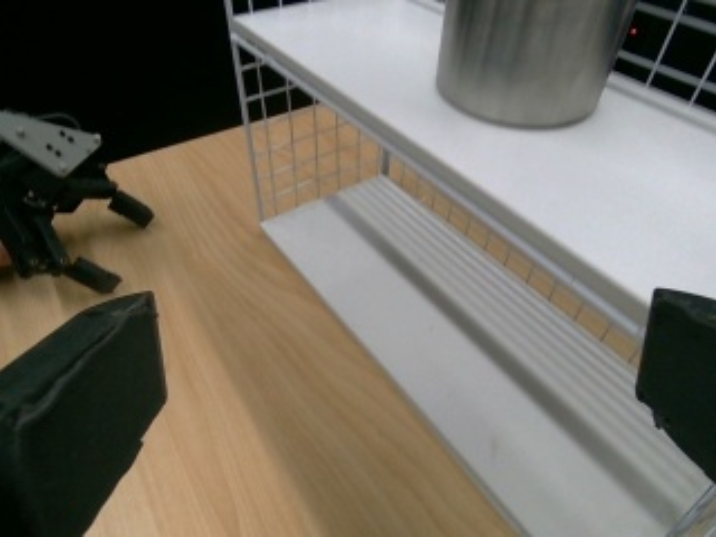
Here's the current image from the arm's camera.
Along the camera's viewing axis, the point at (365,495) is 31 centimeters out.
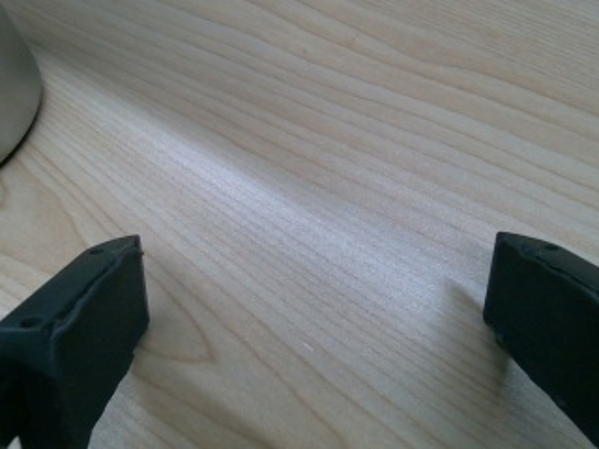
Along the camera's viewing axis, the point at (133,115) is 13 centimeters out.
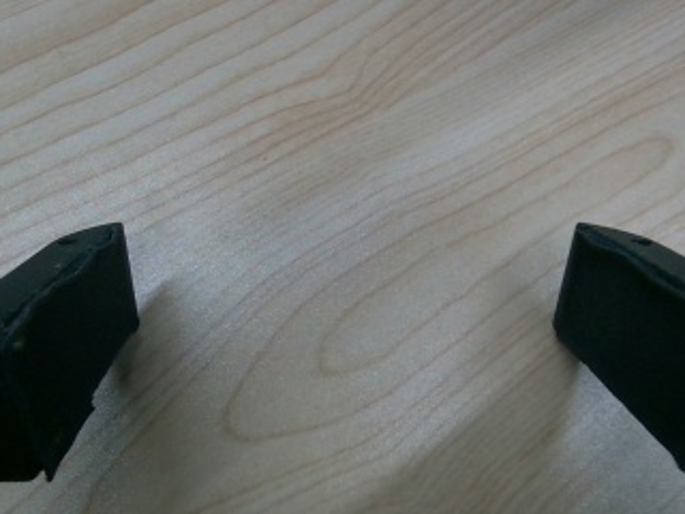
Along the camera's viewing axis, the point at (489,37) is 14 centimeters out.
